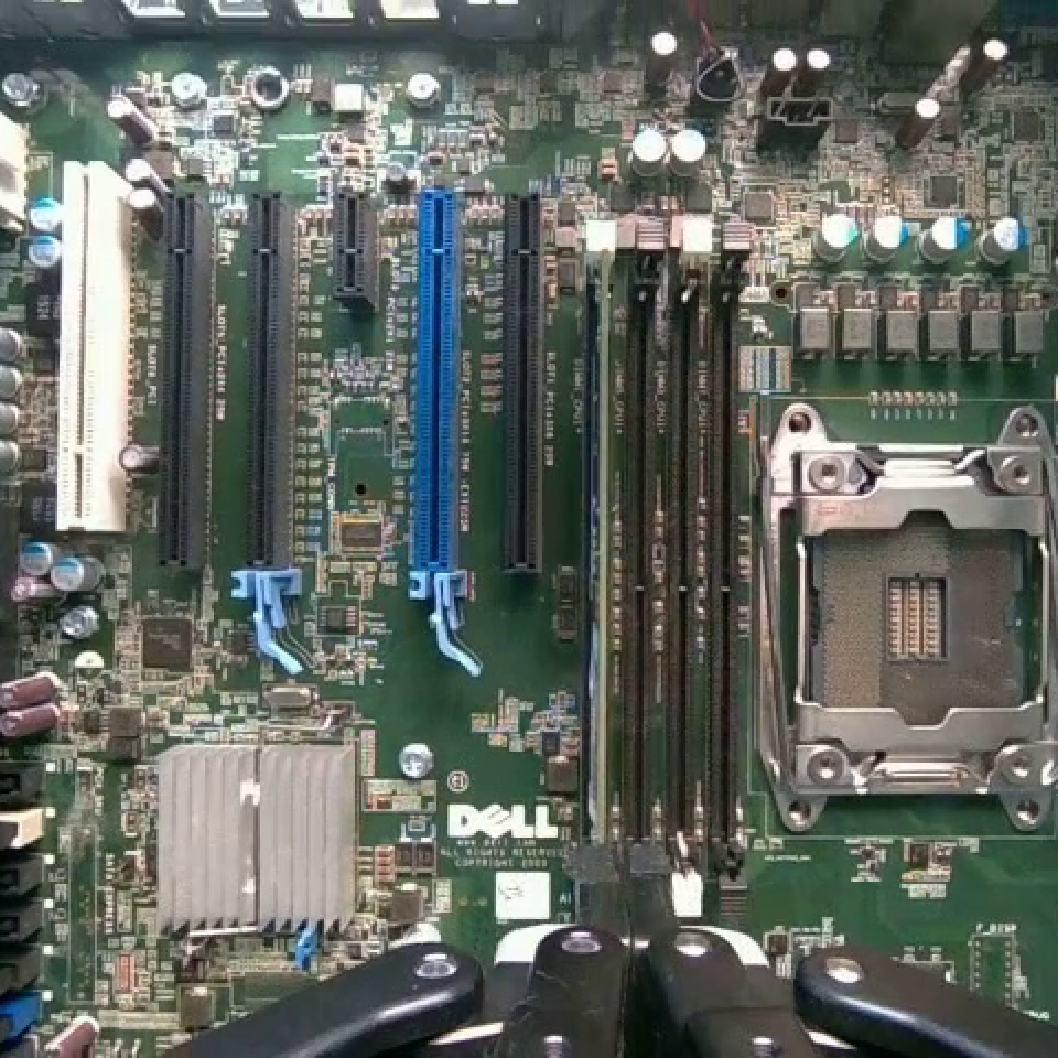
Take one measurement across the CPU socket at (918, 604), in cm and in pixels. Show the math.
Actual span ≈ 8.4 cm
Opposite edges: (918, 446), (918, 794)
Span in the image = 794 - 446 = 348 px
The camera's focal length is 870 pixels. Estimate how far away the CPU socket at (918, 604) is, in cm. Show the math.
Distance = focal length × actual span / span in the image = 870 × 8.4 / 348 = 21.0 cm
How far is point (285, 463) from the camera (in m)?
0.211
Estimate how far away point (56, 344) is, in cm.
21.3
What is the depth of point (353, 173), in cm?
21.6
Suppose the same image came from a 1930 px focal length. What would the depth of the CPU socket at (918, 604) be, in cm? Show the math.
Distance = focal length × actual span / span in the image = 1930 × 8.4 / 348 = 46.6 cm
